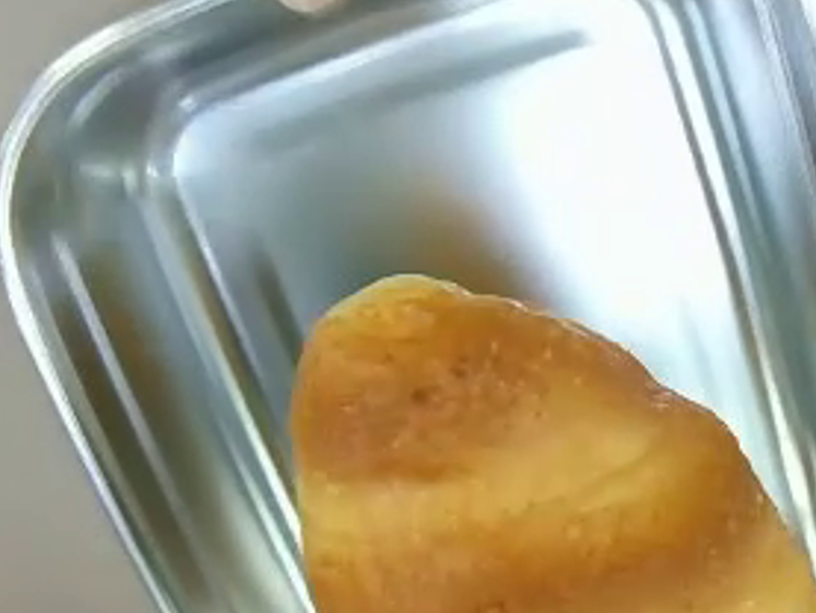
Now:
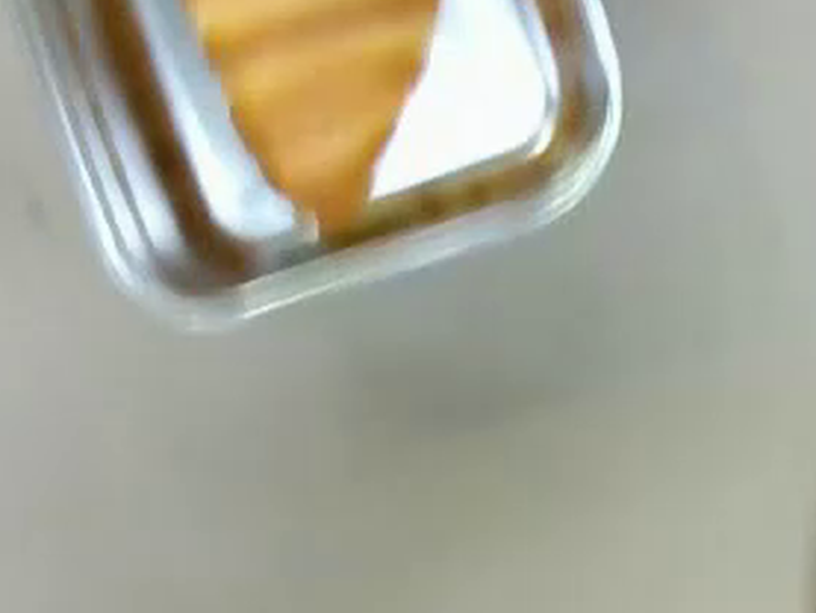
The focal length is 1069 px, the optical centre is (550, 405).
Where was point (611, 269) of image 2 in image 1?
out of view
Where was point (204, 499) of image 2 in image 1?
out of view
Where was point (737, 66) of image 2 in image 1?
out of view
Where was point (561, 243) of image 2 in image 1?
out of view
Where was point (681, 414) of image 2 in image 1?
out of view
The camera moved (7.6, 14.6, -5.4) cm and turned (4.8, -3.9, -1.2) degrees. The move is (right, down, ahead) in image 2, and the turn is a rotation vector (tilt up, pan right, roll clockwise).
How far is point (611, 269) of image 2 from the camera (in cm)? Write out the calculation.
Match in image 1: out of view, so can't triangulate
Estimated depth: about 30.0 cm
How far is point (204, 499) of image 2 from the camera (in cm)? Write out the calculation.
Match in image 1: out of view, so can't triangulate
Estimated depth: about 31.4 cm
